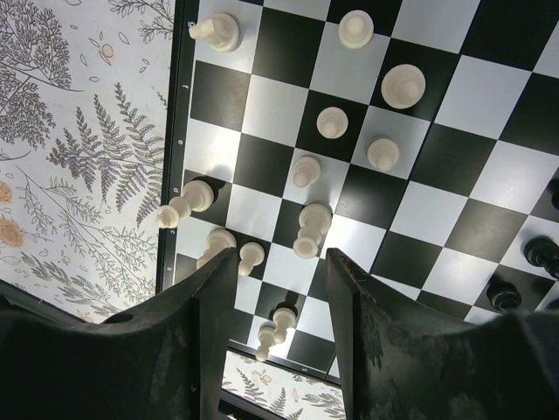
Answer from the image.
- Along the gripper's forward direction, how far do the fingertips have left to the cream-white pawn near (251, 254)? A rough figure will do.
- Estimated 39mm.
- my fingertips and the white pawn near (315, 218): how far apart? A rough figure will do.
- 51mm away.
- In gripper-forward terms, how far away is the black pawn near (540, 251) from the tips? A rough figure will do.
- The black pawn near (540, 251) is 16mm ahead.
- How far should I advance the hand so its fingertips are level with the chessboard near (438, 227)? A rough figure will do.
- About 35mm along the axis.
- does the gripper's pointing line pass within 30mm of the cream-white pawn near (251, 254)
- No
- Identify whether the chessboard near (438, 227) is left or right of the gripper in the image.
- Right, no doubt.
